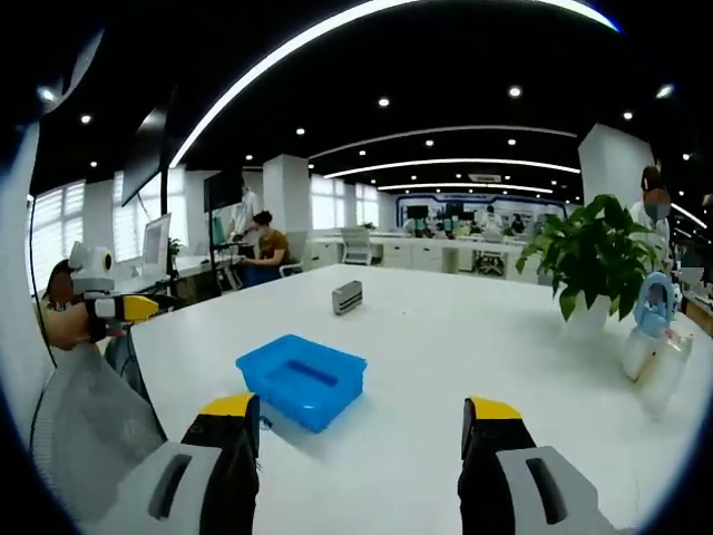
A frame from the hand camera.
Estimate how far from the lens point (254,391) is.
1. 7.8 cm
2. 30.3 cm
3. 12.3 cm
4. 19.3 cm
2
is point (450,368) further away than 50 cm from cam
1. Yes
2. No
2
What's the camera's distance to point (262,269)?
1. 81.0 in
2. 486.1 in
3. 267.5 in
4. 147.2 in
1
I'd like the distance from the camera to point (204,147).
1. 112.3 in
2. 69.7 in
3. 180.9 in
1
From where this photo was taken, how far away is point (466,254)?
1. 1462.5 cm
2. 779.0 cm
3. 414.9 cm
3
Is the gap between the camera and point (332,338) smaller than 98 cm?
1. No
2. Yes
2
